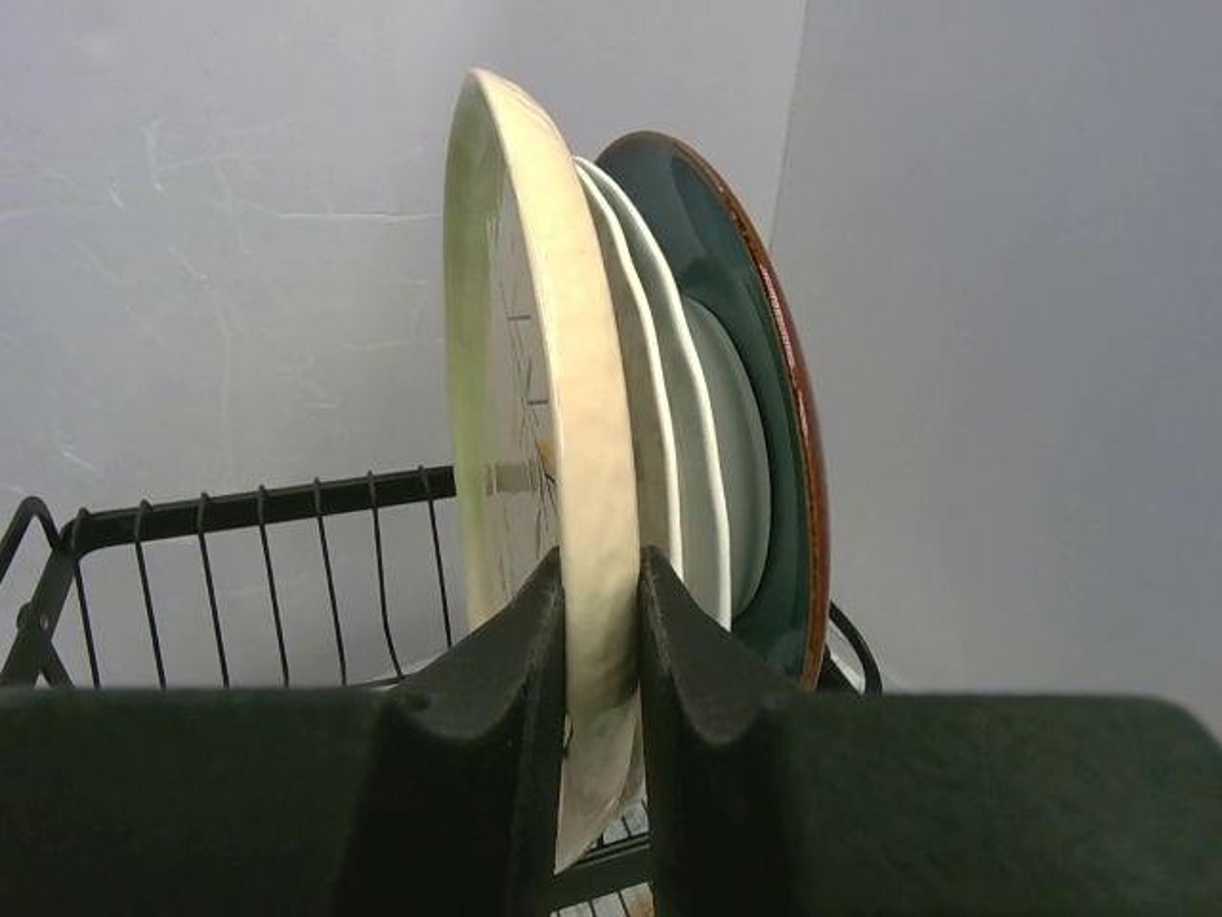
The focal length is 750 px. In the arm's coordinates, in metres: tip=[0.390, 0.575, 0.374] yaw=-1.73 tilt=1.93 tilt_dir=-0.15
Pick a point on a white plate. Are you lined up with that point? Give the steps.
White plate: at (575, 459)
Where the gripper would land if lowered straight down: (604, 563)
Offset right in the picture ≈ -0.006 m
Offset up in the picture ≈ -0.013 m, after correcting for the viewing angle (in raw pixels, the point is above the landing spot)
Picture right, in the arm's axes = (cos(yaw), sin(yaw)) = (cos(-1.73), sin(-1.73)) = (-0.159, -0.987)
Picture up, in the arm's axes = (-sin(yaw), cos(yaw)) = (0.987, -0.159)
Move = offset right * picture right + offset up * picture up = -0.006 * (-0.159, -0.987) + (-0.013) * (0.987, -0.159) = (-0.012, 0.008) m
New position = tip + move = (0.390, 0.575) + (-0.012, 0.008) = (0.378, 0.583) m
Distance to move = sqrt((-0.012)^2 + 0.008^2) = 0.014 m
Lined up (within 0.02 m)? 0.014 < 0.02, so yes
